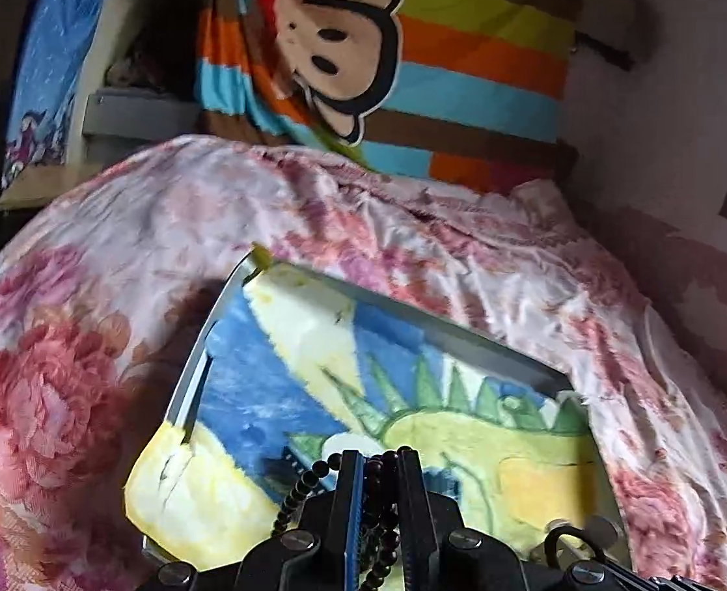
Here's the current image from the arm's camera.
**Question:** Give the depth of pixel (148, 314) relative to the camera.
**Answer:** Estimated at 0.264 m.

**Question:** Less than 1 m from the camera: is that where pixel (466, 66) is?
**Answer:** Nope.

